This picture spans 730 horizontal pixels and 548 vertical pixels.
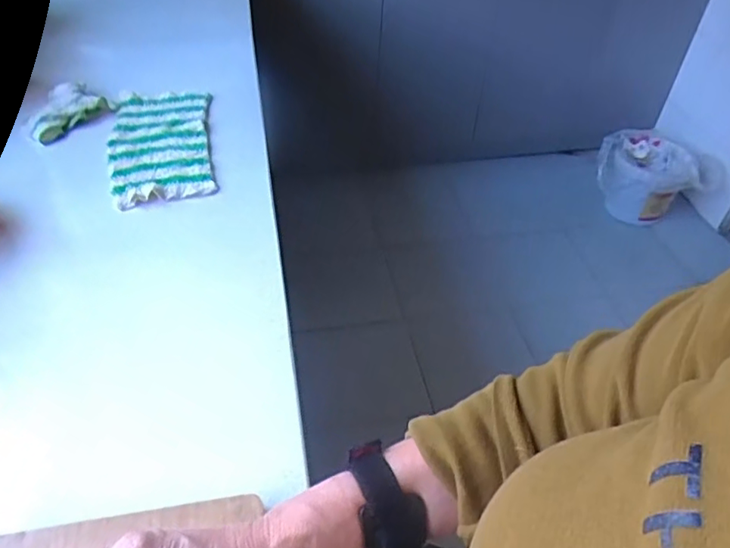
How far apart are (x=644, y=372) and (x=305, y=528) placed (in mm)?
191

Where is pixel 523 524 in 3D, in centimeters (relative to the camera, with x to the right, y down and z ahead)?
(5.8, 9.1, 21.2)

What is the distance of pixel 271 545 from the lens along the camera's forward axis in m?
0.309

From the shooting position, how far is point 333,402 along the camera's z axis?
1588 millimetres

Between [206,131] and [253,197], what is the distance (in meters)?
0.187

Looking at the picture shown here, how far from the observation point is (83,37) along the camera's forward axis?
4.749ft

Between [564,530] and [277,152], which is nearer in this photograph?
[564,530]

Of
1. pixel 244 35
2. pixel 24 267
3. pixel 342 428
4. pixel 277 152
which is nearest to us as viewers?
pixel 24 267

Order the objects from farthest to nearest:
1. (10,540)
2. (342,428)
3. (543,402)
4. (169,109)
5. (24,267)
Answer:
(342,428) → (169,109) → (24,267) → (10,540) → (543,402)

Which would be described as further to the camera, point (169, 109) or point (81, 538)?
point (169, 109)

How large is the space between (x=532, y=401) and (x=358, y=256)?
159.0cm

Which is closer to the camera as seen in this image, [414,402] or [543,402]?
[543,402]

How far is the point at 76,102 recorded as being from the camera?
2.838 ft

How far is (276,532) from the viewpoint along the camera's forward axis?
0.314m

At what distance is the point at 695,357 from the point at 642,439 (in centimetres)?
5.0

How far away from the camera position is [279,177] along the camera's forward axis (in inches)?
69.46

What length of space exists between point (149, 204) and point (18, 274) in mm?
169

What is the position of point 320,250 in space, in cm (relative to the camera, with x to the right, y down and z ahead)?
(-14.5, -7.7, 189.0)

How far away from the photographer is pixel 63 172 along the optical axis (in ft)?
2.526

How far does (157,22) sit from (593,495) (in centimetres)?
159.5

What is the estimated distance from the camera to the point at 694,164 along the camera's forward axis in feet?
5.991

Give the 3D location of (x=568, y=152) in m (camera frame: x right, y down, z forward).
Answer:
(0.785, -0.468, 2.242)

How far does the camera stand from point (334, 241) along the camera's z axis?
1.891 m
